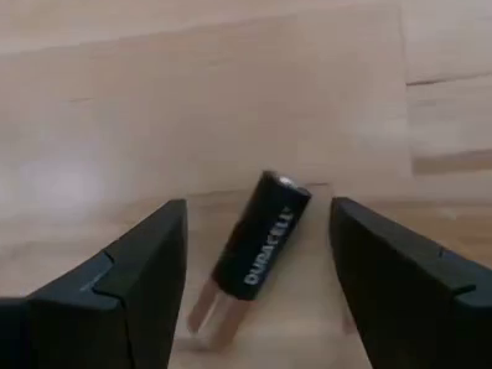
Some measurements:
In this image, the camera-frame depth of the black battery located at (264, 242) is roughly 0.11m.
